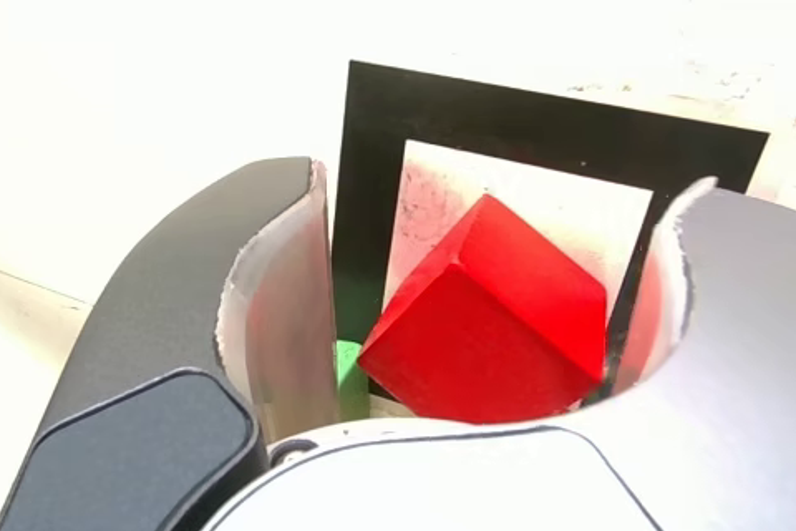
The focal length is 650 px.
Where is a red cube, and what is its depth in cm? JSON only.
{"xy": [491, 336], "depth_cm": 14.0}
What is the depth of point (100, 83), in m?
0.205
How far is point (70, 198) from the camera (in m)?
0.232
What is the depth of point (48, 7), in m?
0.201
